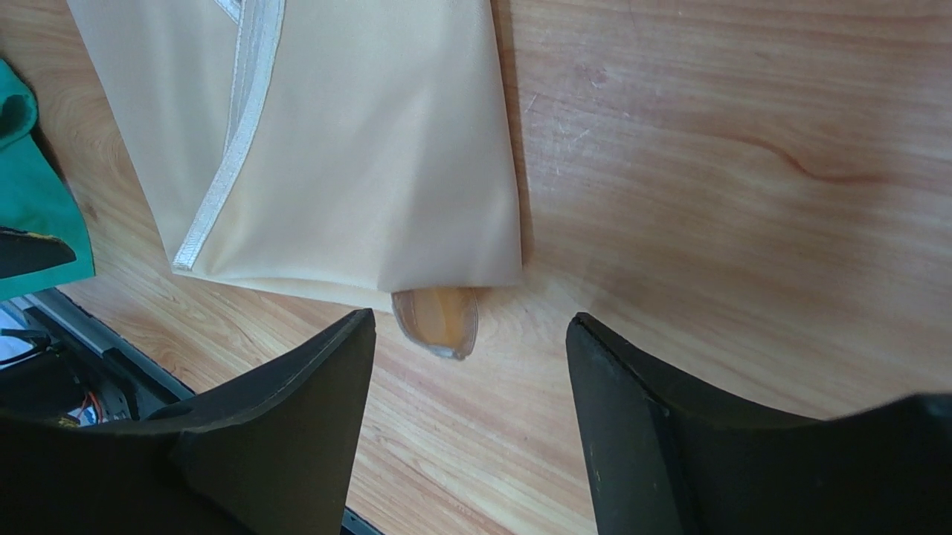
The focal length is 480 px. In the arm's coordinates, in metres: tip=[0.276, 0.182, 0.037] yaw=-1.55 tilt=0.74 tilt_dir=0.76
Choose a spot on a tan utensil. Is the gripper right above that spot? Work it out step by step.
Tan utensil: at (438, 319)
Where the gripper would land: (506, 292)
Gap right in the image ≈ -0.015 m
Gap up in the image ≈ -0.006 m
Image right, in the arm's axes = (cos(yaw), sin(yaw)) = (cos(-1.55), sin(-1.55)) = (0.021, -1.000)
Image up, in the arm's axes = (-sin(yaw), cos(yaw)) = (1.000, 0.021)
Move = gap right * image right + gap up * image up = -0.015 * (0.021, -1.000) + (-0.006) * (1.000, 0.021) = (-0.006, 0.015) m
New position = tip + move = (0.276, 0.182) + (-0.006, 0.015) = (0.270, 0.197) m
Length of the move = sqrt((-0.006)^2 + 0.015^2) = 0.016 m
Lined up (within 0.02 m)? 0.016 < 0.02, so yes
